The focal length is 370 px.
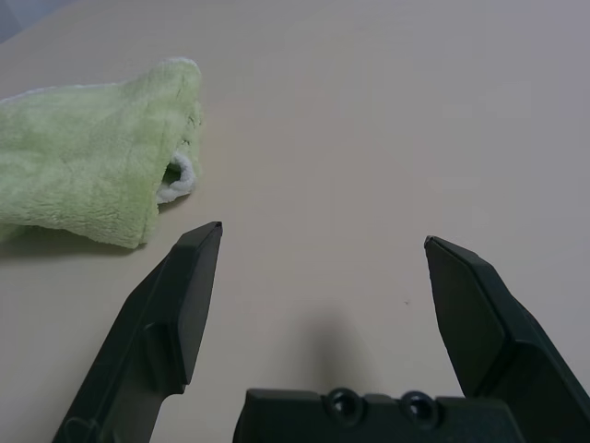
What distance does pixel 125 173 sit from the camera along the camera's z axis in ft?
0.604

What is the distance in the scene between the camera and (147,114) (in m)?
0.206

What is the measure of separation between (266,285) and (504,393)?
11.2 cm

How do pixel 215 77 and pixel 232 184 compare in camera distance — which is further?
pixel 215 77

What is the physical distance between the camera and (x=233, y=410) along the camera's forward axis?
14.2 centimetres

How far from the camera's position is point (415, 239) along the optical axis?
0.186 metres

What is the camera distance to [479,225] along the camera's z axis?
18.5 centimetres

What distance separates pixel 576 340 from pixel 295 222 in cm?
13.4

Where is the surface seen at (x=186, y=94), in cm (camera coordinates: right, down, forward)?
(-7.1, -8.5, 23.8)

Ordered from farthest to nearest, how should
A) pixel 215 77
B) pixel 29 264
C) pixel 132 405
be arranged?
pixel 215 77, pixel 29 264, pixel 132 405

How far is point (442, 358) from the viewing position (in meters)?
0.149

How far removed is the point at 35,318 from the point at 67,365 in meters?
0.035

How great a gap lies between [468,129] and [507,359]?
194mm

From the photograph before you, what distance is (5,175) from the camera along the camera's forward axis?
0.178m

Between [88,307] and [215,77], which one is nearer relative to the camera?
[88,307]

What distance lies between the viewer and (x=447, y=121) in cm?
24.5

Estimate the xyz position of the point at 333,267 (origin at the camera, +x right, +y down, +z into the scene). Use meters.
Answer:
(0.019, 0.021, 0.180)

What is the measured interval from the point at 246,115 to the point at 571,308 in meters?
0.225

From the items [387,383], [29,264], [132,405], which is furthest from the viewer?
[29,264]

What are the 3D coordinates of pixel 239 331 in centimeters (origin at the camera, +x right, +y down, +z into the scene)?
(-2.5, 4.8, 16.2)

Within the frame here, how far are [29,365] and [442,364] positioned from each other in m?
0.179

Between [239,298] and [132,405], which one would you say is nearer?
[132,405]

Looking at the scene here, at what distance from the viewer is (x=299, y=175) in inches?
8.76
